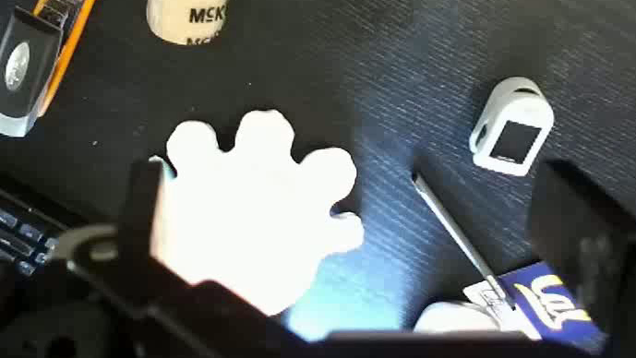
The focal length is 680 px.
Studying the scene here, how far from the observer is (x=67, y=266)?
0.362 feet

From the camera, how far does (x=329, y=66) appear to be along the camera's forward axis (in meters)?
0.482

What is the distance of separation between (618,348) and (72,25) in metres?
0.437

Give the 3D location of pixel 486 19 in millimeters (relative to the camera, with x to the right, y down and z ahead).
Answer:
(110, -106, 461)

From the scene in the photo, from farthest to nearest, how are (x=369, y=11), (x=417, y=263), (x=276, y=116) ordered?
1. (x=417, y=263)
2. (x=276, y=116)
3. (x=369, y=11)

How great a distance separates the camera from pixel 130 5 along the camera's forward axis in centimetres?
45.9

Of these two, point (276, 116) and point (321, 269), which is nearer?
point (276, 116)

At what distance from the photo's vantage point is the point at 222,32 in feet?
1.540

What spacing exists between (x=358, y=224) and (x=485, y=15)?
18.8 centimetres

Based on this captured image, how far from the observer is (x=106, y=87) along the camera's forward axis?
1.630 feet

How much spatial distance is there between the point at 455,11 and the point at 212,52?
16.8cm

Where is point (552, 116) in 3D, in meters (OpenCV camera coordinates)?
(0.154, -0.043, 0.474)

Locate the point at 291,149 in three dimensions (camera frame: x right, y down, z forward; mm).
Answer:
(-21, -22, 519)

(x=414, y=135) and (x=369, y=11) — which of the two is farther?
(x=414, y=135)

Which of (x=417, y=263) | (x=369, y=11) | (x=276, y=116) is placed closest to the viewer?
(x=369, y=11)

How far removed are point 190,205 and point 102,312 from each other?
16.01 inches

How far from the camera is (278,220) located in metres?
0.465

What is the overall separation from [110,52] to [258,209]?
16.0 centimetres

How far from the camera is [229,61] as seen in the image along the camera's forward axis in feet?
1.581

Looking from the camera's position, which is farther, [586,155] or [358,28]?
[586,155]

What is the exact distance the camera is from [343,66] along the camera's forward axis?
48.1cm

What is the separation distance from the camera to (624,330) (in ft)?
0.320

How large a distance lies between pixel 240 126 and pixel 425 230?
0.172 m
